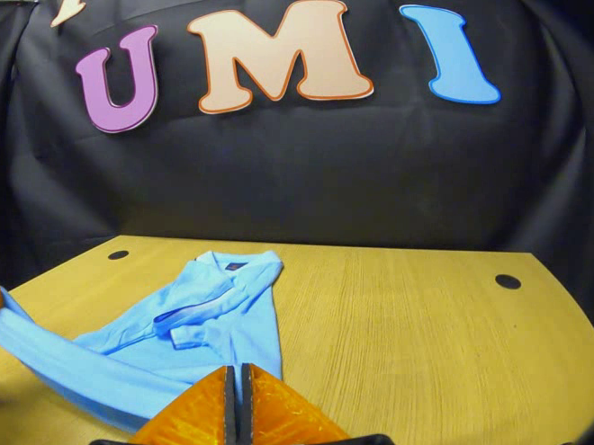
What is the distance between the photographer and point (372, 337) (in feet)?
1.102

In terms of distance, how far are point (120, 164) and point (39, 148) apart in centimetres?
37.2

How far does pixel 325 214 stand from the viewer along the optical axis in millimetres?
627

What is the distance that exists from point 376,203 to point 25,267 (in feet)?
3.617

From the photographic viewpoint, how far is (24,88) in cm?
53.5

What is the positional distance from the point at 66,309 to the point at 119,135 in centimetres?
49.8

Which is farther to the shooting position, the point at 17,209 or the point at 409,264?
the point at 17,209

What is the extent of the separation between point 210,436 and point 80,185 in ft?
2.842

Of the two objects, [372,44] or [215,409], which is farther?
[372,44]

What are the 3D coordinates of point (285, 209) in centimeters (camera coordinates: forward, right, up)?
(63.5, -2.4, 3.1)

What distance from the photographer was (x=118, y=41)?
493 mm

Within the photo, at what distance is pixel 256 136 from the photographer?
58.3cm

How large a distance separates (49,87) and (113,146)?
1.237ft

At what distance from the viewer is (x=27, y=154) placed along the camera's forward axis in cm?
60.5

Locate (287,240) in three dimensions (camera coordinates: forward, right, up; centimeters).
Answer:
(65.9, -2.1, -4.6)

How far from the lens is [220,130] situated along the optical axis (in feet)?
1.917

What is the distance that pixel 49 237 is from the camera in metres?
0.679

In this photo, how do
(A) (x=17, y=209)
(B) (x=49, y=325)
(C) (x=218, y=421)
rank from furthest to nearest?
(A) (x=17, y=209) > (B) (x=49, y=325) > (C) (x=218, y=421)

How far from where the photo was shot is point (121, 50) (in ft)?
1.656

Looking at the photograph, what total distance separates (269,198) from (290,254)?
0.149 meters

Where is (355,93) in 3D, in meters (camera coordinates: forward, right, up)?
(0.532, 0.133, 0.297)

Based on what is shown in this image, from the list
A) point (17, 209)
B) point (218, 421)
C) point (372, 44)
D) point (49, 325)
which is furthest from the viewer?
point (17, 209)

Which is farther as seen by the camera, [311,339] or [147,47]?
[147,47]
